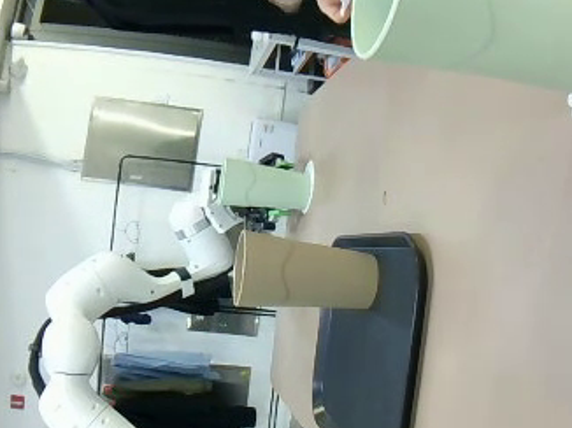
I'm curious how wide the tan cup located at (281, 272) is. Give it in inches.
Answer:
2.7 inches
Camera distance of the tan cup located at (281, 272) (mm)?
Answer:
689 millimetres
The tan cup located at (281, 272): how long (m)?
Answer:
0.163 metres
